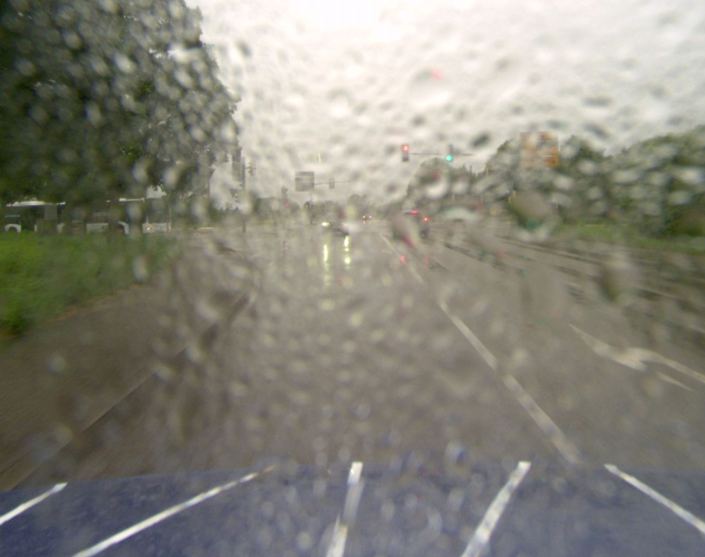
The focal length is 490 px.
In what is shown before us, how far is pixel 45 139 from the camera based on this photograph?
7.83m

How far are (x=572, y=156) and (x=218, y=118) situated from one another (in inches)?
2350

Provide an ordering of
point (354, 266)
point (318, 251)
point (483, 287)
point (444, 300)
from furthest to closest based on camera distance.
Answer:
point (318, 251) > point (354, 266) > point (483, 287) > point (444, 300)

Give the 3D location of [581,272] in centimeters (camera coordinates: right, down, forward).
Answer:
(572, -18, 1240)

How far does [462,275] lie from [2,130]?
9.40 m

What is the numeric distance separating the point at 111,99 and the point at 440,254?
1247 cm

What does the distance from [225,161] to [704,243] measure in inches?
628

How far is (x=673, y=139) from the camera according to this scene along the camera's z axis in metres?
16.8

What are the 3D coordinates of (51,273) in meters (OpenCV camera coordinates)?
(-5.97, -0.14, 9.92)

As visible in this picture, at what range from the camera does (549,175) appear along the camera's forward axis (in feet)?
223

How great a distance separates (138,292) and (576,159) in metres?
63.9

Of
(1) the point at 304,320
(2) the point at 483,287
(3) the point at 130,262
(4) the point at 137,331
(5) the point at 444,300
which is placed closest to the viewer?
(4) the point at 137,331

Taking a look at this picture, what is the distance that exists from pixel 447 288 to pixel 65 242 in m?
17.8

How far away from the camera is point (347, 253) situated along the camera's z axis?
1844cm

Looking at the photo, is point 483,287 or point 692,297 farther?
point 692,297

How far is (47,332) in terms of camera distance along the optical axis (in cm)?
580

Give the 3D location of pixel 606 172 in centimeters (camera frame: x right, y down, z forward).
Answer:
(3218, -1350, 6131)

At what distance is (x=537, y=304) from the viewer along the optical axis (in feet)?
27.6

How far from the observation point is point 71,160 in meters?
7.22

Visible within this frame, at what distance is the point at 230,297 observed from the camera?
29.7ft

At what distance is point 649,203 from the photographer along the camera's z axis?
60.8ft

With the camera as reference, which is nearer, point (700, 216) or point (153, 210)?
point (700, 216)
